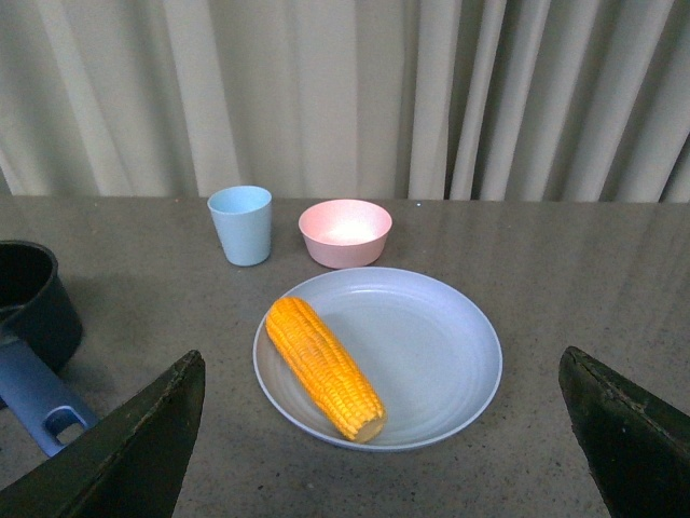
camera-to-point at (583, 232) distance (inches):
24.6
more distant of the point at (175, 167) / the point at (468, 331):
point at (175, 167)
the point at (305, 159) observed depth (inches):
26.7
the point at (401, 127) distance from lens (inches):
26.4
